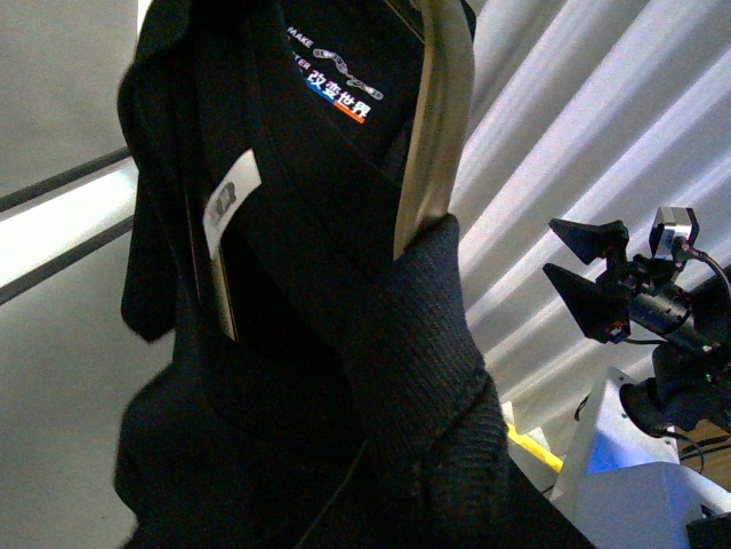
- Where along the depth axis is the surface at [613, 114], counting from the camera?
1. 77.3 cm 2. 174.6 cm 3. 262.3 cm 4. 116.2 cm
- 4.
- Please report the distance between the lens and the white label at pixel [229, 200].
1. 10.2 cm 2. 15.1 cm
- 2.
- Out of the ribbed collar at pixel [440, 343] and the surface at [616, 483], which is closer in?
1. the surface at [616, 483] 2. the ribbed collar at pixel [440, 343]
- 2.
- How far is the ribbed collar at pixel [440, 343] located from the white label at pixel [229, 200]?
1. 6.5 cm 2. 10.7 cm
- 2.
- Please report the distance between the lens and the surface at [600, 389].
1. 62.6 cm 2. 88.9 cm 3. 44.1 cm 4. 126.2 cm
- 1.
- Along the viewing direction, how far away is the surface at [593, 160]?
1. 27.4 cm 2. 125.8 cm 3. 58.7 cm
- 2.
